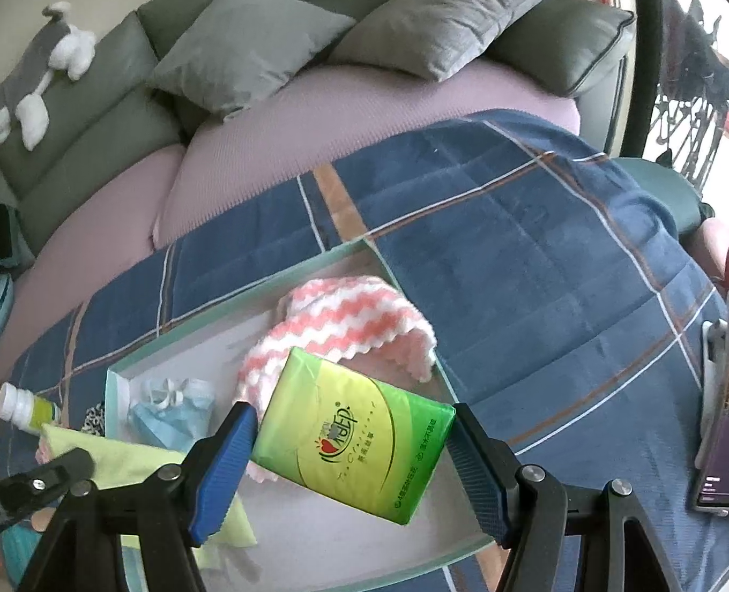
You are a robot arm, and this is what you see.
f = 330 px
### Of the surface at (476,149) and the surface at (327,540), which sits deeper in the scene?
The surface at (476,149)

### Of the surface at (559,412) and the surface at (324,93), which sits deeper in the scene?
The surface at (324,93)

### Of the surface at (370,255) and the surface at (465,452), which sits deeper in the scene?
The surface at (370,255)

### distance the surface at (327,540) and the surface at (465,452)
[centimetres] No need to be exact.
14 cm

### Between the surface at (476,149) and the surface at (324,93), what's the distance? [centimetres] No need to be exact.
35 cm

### Find out if the surface at (522,119) is farther than 10 cm from the camera
Reply YES or NO.
YES

